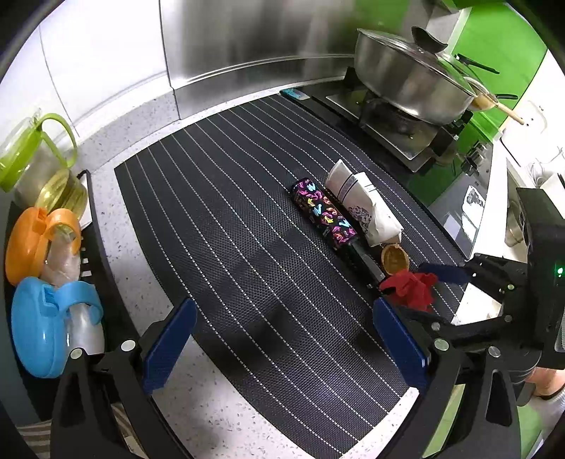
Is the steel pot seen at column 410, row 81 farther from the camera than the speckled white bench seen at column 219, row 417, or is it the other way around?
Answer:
The steel pot
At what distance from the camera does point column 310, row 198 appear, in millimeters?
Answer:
205 millimeters
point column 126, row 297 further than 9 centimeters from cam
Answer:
Yes
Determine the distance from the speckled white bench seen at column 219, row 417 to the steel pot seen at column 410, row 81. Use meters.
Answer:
0.428 meters
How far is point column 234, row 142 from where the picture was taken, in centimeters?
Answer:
26.3 centimeters
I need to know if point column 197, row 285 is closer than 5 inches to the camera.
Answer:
No
